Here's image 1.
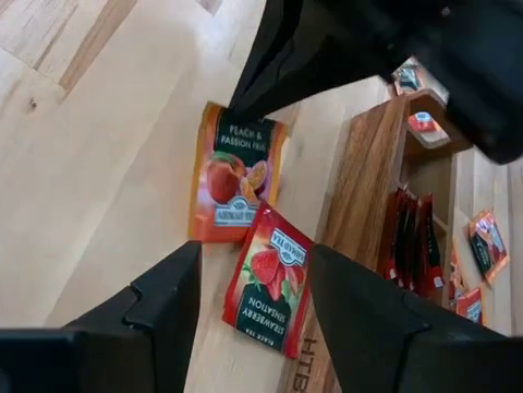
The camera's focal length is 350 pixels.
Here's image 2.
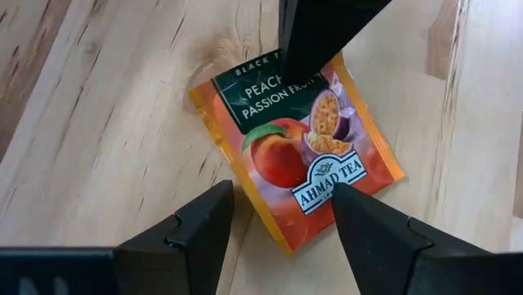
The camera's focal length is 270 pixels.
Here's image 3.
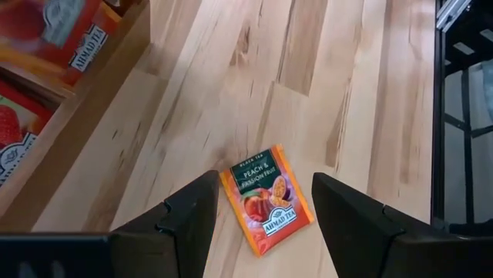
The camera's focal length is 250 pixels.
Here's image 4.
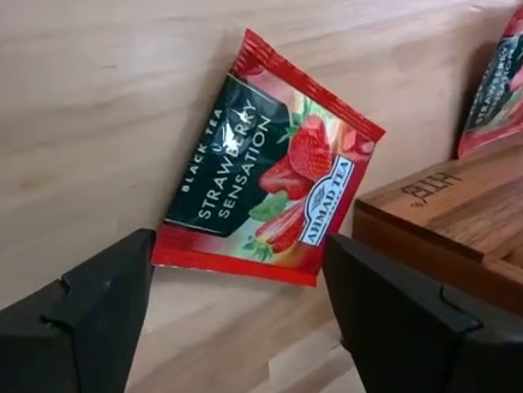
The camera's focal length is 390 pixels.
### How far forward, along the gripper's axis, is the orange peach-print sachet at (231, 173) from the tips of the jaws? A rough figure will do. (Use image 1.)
That'd be 4 in.

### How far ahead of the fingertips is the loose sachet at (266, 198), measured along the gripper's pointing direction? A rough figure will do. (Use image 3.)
Something like 3 in.

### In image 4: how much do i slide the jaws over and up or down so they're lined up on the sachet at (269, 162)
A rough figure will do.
It needs 0 in to the right and 1 in up.

